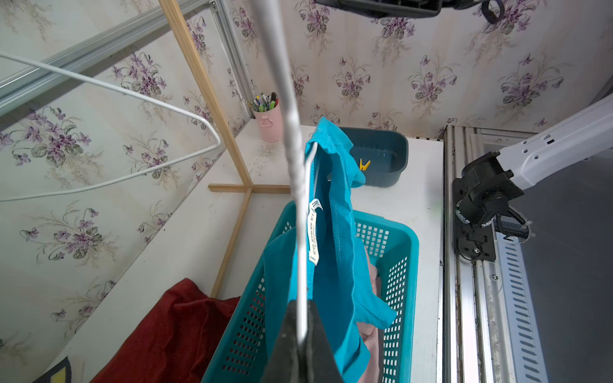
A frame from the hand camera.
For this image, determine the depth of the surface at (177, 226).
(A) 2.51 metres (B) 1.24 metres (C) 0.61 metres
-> (C) 0.61 metres
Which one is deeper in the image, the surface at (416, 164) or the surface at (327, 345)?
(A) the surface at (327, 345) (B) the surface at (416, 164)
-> (B) the surface at (416, 164)
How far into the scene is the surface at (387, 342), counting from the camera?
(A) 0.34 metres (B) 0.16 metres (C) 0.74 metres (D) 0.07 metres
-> (A) 0.34 metres
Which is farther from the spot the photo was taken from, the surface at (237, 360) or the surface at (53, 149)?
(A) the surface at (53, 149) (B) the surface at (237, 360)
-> (A) the surface at (53, 149)
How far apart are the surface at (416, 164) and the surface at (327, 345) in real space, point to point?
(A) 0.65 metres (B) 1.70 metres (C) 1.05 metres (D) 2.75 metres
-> (A) 0.65 metres
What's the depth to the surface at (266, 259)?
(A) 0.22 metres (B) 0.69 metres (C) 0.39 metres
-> (C) 0.39 metres
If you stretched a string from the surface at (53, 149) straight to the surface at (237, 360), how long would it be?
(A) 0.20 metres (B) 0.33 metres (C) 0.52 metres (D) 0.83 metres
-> (C) 0.52 metres
